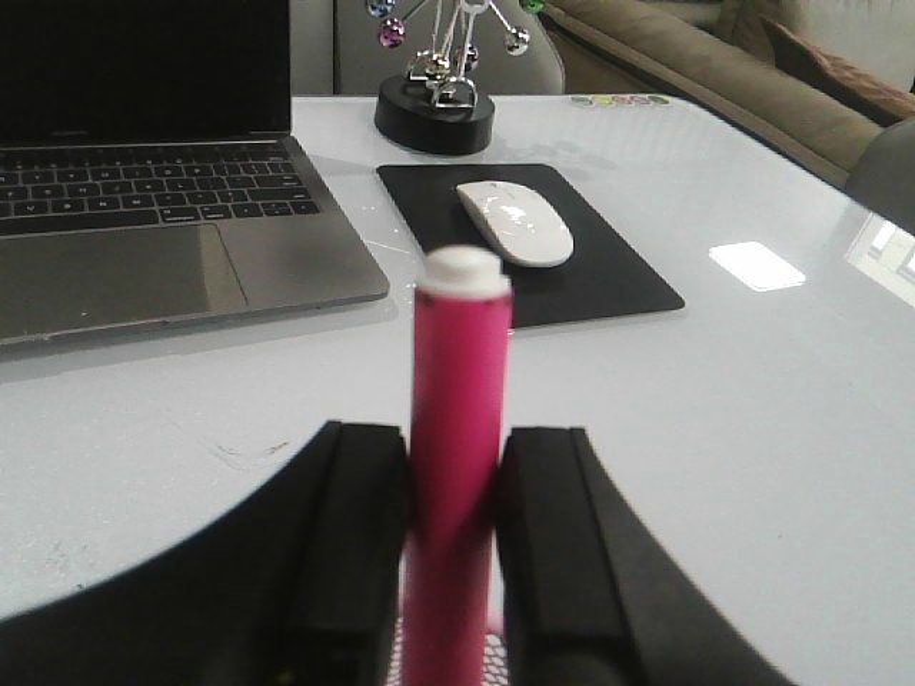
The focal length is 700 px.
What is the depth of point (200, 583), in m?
0.07
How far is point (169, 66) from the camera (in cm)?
49.0
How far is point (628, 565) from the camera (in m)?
0.08
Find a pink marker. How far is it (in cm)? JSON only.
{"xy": [462, 320], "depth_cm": 9.6}
